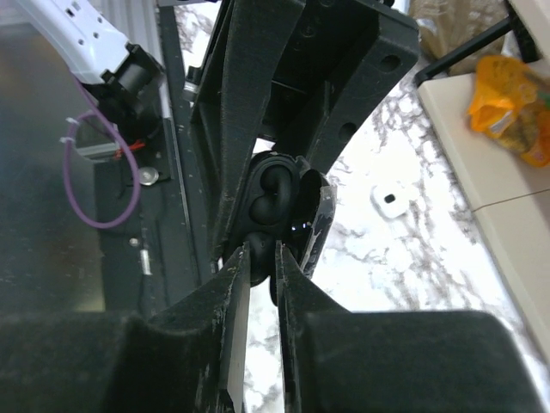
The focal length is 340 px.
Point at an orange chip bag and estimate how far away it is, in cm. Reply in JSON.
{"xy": [509, 111], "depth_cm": 47.3}
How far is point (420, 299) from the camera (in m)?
0.476
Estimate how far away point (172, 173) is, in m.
0.512
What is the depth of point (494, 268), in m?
0.497
